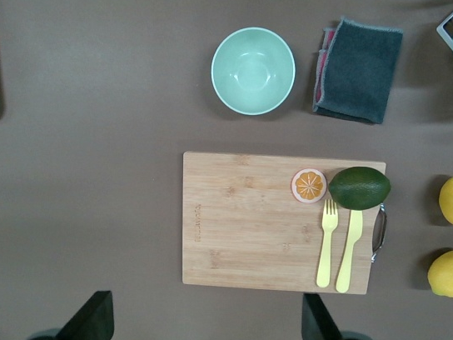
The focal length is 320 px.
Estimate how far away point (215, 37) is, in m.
0.501
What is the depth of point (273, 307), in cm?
59.0
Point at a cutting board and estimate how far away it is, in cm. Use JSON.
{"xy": [279, 219], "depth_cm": 54.4}
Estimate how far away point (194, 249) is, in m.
0.566
